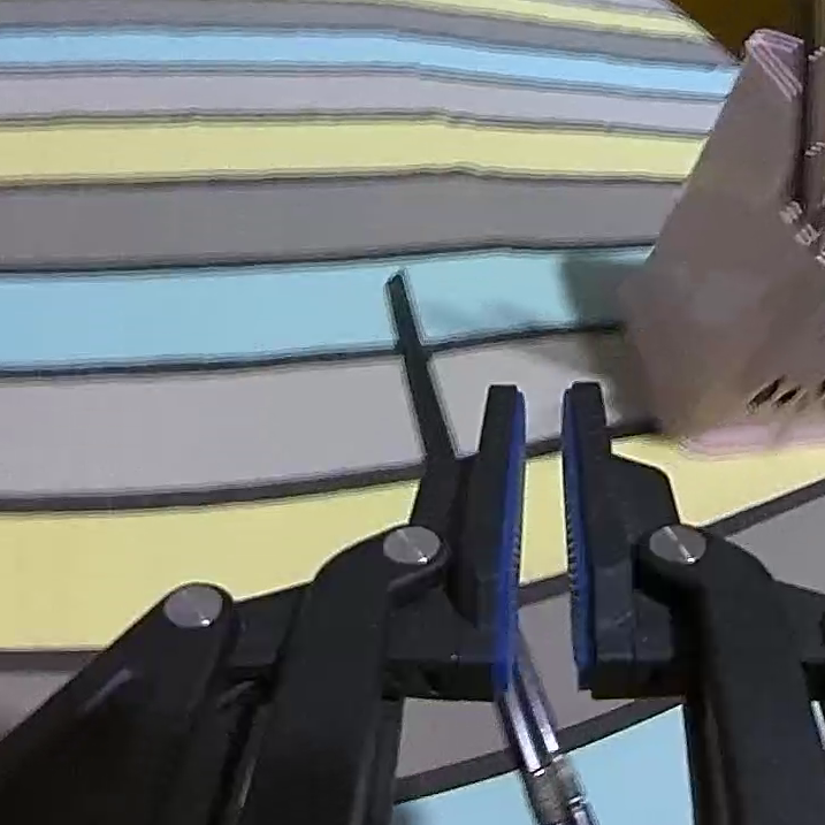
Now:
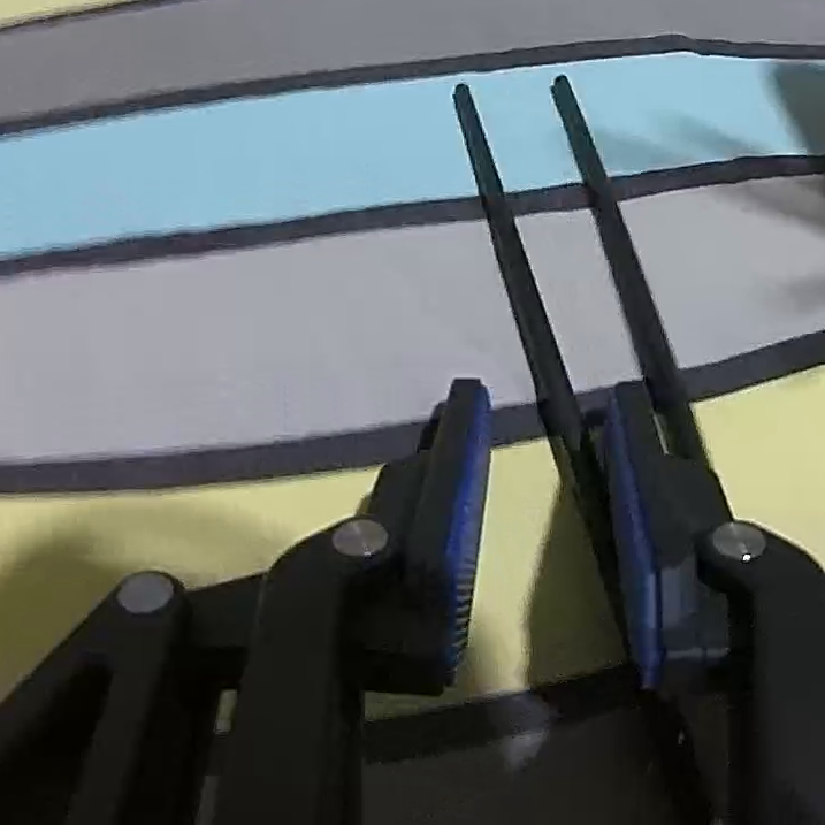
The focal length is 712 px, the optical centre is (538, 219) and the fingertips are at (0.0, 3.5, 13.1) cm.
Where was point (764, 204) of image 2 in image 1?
[541, 355]
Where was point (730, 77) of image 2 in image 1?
[530, 269]
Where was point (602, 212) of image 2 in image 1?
[412, 364]
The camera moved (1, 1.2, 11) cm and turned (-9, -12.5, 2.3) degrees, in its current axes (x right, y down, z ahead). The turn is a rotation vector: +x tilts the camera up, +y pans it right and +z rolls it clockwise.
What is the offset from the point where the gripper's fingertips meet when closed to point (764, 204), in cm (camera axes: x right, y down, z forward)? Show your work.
Same point in image 1: (541, 355)
Lens distortion: too large to triangulate
Depth by eye ≈ 16.7 cm
Right of the camera ≈ 5.5 cm
Down from the camera ≈ -0.4 cm
Offset = (right, down, depth) - fingertips = (5.5, -0.4, 16.7) - (0.0, 3.5, 13.1) = (5.5, -3.9, 3.6) cm
Between the fingers? no
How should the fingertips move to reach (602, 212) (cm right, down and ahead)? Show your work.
Same point in image 1: (412, 364)
Lens distortion: too large to triangulate
Depth by eye ≈ 15.8 cm
Right of the camera = (x - centre x) * depth / focal length = (602 - 538) * 15.8 / 712 = 1.4 cm
Down from the camera = (y - centre y) * depth / focal length = (212 - 219) * 15.8 / 712 = -0.2 cm
Offset = (right, down, depth) - fingertips = (1.4, -0.2, 15.8) - (0.0, 3.5, 13.1) = (1.4, -3.7, 2.7) cm
Between the fingers? no
